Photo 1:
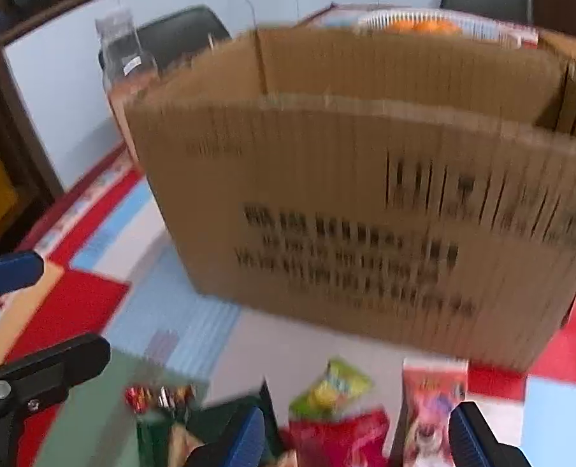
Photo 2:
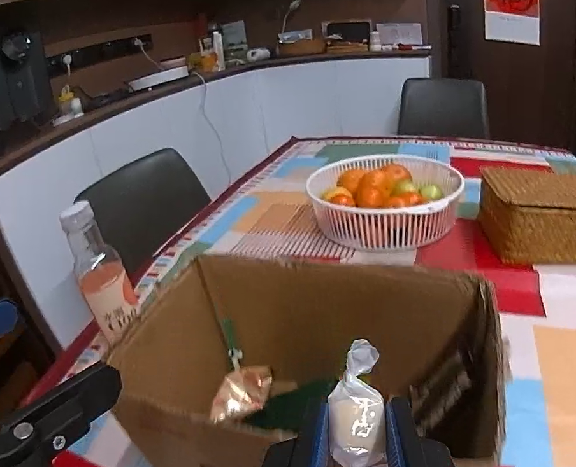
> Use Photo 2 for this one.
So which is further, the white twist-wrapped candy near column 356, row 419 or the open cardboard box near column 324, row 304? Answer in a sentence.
Between the open cardboard box near column 324, row 304 and the white twist-wrapped candy near column 356, row 419, the one that lies farther from the camera is the open cardboard box.
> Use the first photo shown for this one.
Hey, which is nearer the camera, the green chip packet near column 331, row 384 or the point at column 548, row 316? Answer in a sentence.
Between the green chip packet near column 331, row 384 and the point at column 548, row 316, the one that comes first in depth is the point at column 548, row 316.
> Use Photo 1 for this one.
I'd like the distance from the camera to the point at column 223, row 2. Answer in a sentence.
The camera is separated from the point at column 223, row 2 by 1370 mm.
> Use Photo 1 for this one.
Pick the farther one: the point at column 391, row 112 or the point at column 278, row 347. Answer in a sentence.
From the camera's viewpoint, the farther of the point at column 391, row 112 and the point at column 278, row 347 is the point at column 278, row 347.
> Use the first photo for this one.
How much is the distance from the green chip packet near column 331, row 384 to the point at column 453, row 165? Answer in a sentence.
The segment joining the green chip packet near column 331, row 384 and the point at column 453, row 165 has a length of 135 mm.
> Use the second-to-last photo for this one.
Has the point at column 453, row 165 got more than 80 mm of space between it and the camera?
Yes
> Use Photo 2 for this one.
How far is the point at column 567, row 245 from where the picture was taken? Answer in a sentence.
The z-distance from the camera to the point at column 567, row 245 is 451 mm.
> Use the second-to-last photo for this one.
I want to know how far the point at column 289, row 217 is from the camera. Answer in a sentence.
As far as I can tell, the point at column 289, row 217 is 185 mm from the camera.
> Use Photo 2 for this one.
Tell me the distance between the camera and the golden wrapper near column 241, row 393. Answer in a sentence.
The golden wrapper near column 241, row 393 lies at roughly 298 mm from the camera.
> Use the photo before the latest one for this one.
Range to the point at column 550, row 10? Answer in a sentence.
The depth of the point at column 550, row 10 is 1646 mm.
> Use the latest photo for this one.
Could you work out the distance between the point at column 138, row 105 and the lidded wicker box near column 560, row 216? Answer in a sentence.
The Euclidean distance from the point at column 138, row 105 to the lidded wicker box near column 560, row 216 measures 1292 mm.
